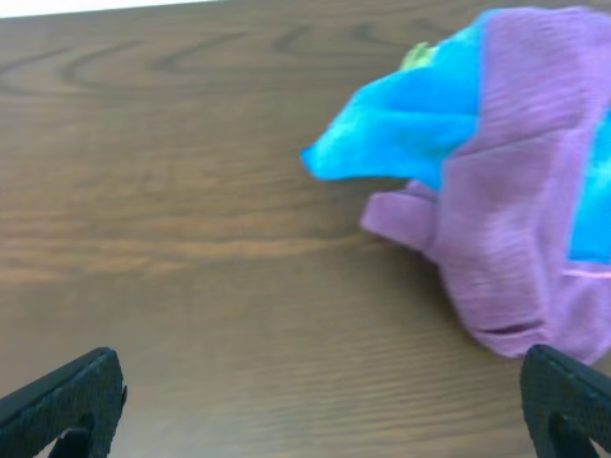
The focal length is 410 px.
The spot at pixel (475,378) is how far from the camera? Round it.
~31 centimetres.
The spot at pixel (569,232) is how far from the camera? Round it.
~28 centimetres.
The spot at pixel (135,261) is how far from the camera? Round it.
~36 centimetres.
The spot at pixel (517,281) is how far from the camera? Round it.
~28 centimetres.
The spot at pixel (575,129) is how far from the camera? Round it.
~24 centimetres.
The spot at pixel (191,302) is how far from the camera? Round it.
~34 centimetres.
